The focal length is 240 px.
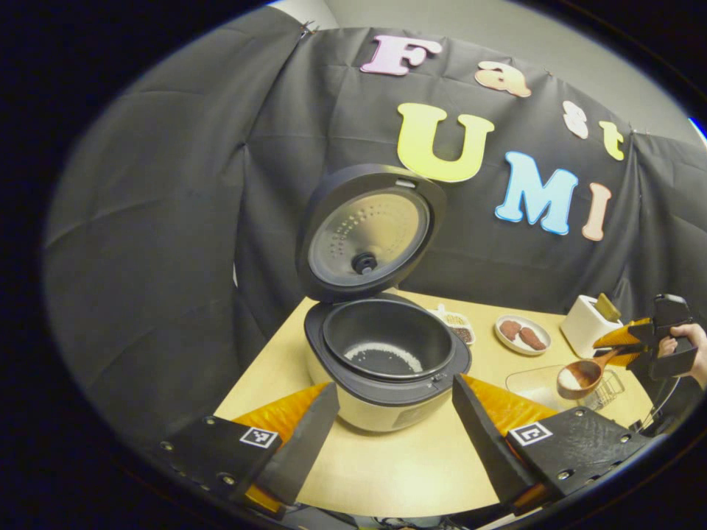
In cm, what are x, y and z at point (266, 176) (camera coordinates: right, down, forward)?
(-33.3, -36.6, 77.5)

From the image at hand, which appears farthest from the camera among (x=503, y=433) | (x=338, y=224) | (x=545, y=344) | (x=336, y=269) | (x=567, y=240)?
(x=567, y=240)

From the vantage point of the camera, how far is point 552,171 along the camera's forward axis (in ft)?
2.02

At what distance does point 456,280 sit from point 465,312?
0.529ft

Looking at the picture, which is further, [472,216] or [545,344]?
[472,216]

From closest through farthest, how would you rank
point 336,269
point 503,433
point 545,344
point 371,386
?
point 503,433, point 371,386, point 336,269, point 545,344

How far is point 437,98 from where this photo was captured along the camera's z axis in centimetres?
62.9

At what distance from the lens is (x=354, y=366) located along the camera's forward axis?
11.75 inches

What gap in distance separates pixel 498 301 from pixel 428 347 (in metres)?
0.64

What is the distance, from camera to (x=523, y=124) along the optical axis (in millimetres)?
579

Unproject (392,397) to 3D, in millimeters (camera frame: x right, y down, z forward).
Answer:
(44, 193, 257)

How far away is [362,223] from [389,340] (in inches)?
11.36

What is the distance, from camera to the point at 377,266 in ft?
1.50

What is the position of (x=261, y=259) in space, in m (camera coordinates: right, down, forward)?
(-0.371, -0.027, 0.892)

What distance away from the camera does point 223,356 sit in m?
0.77

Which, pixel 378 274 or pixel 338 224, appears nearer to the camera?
pixel 338 224

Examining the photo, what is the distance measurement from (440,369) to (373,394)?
0.11 m

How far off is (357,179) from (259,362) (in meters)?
0.46

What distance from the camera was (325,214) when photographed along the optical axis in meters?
0.30

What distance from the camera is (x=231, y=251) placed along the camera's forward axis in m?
0.79

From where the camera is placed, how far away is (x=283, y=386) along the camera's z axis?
1.323 feet

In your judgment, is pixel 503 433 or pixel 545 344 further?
pixel 545 344

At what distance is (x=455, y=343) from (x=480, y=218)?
0.60 meters
